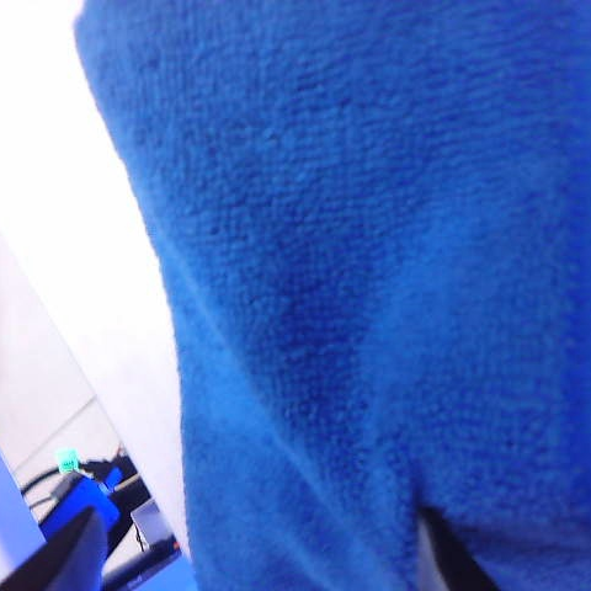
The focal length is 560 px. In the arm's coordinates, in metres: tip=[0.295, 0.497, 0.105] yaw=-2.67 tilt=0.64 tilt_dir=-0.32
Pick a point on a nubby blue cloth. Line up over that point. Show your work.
Nubby blue cloth: at (403, 308)
Going straight down, the gripper lands at: (332, 453)
Error right in the image ≈ 0.013 m
Error up in the image ≈ 0.032 m
Image right, in the arm's axes = (cos(yaw), sin(yaw)) = (cos(-2.67), sin(-2.67)) = (-0.891, -0.454)
Image up, in the arm's axes = (-sin(yaw), cos(yaw)) = (0.454, -0.891)
Move = error right × image right + error up × image up = 0.013 × (-0.891, -0.454) + 0.032 × (0.454, -0.891) = (0.003, -0.034) m
New position = tip + move = (0.295, 0.497) + (0.003, -0.034) = (0.298, 0.463) m
Distance to move = √(0.003² + (-0.034)²) = 0.034 m
Already lined up (within 0.02 m)? 0.034 ≥ 0.02, so no
